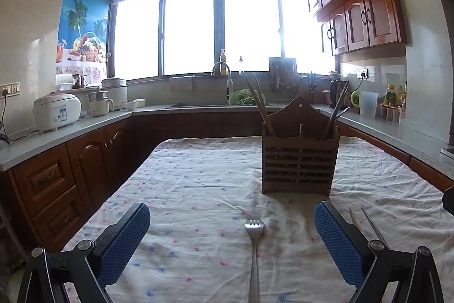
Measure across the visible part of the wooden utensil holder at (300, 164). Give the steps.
True span ≈ 19.3 cm
Edges: (297, 97), (302, 193)
Apparent span = √((302 − 297)² + (193 − 97)²) = 96 px
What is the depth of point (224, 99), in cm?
188.4
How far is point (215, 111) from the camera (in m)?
1.396
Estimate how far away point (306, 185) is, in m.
0.369
